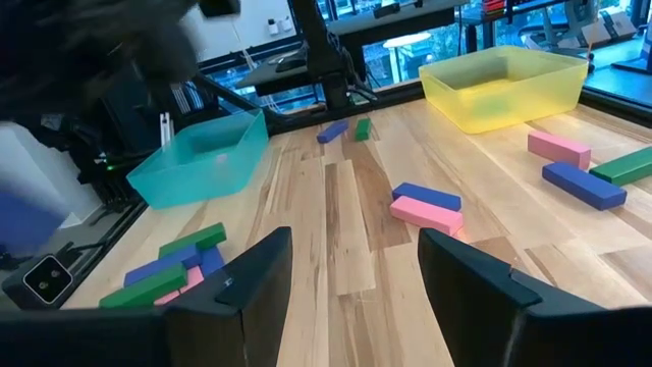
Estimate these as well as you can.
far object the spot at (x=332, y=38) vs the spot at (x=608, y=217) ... the spot at (x=332, y=38)
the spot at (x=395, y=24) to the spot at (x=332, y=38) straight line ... 50.6 centimeters
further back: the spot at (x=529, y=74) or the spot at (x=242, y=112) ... the spot at (x=242, y=112)
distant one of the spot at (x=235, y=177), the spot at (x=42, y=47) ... the spot at (x=235, y=177)
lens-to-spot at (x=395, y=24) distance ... 105.8 centimeters
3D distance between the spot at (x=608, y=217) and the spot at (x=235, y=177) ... 45.8 centimeters
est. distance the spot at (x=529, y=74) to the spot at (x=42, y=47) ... 69.6 centimeters
